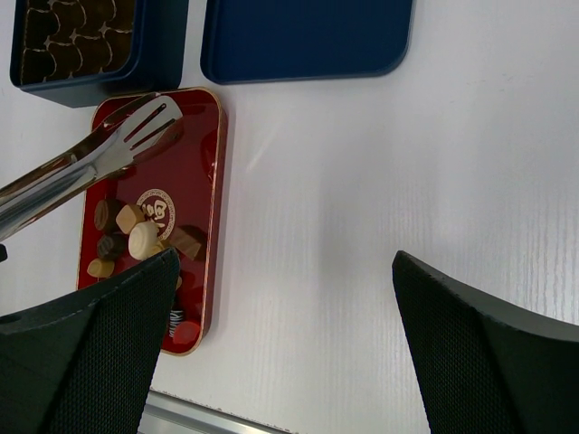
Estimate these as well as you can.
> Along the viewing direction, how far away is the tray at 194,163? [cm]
33.3 centimeters
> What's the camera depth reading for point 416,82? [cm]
25.5 centimeters
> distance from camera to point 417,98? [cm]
25.5 centimeters
